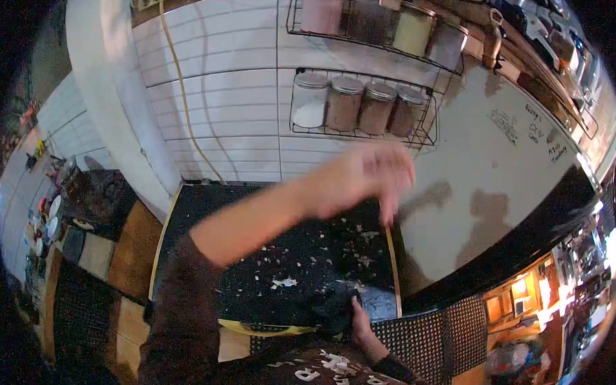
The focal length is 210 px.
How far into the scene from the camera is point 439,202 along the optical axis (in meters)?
0.609

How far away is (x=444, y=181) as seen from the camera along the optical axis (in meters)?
0.586

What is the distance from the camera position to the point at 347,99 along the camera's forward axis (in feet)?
1.612

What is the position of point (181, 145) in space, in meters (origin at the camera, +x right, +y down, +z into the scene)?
(-0.535, -0.199, 0.745)

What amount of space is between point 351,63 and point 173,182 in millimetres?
902

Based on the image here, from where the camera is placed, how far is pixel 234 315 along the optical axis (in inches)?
21.67

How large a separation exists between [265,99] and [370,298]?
73.9 centimetres

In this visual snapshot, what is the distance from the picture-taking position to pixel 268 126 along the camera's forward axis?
697 mm

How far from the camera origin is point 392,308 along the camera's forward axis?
22.99 inches

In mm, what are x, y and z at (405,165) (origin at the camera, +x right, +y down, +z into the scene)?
(101, -28, 197)

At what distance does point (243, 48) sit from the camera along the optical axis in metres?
0.473

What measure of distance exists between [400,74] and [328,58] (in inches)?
9.12

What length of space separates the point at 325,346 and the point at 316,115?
70.3 centimetres

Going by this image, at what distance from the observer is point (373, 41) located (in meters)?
0.382

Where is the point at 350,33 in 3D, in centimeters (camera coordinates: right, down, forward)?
(9.8, -37.4, 37.4)

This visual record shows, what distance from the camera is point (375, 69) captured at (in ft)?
1.726
